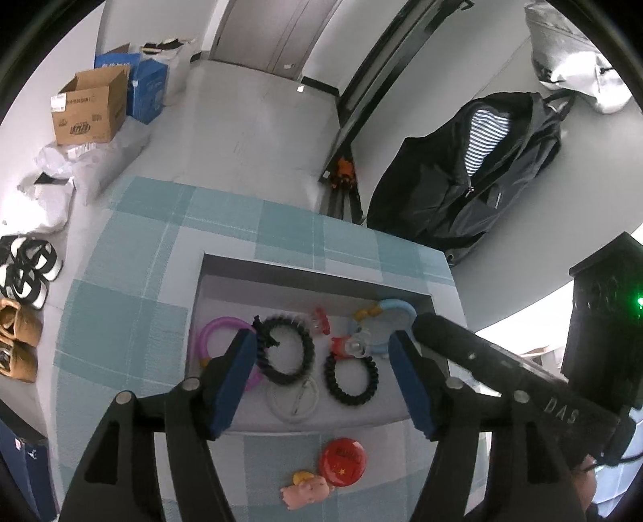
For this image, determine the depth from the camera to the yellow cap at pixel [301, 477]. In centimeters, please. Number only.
13.1

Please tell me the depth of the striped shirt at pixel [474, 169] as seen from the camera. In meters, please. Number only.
0.313

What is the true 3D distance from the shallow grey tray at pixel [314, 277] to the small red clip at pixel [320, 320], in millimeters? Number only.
46

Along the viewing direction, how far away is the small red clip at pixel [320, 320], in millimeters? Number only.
193

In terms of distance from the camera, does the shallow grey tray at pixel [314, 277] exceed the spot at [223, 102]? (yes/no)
no

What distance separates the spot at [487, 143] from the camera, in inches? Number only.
10.6

